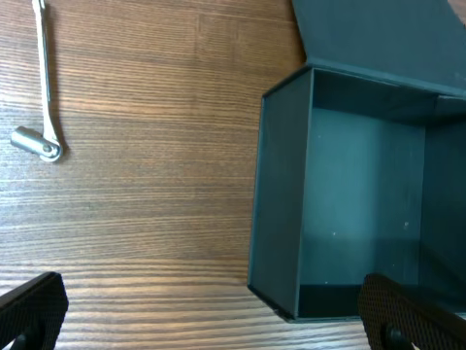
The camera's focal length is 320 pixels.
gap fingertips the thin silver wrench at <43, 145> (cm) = 20.0
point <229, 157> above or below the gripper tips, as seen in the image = above
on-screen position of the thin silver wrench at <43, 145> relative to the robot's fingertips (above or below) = above
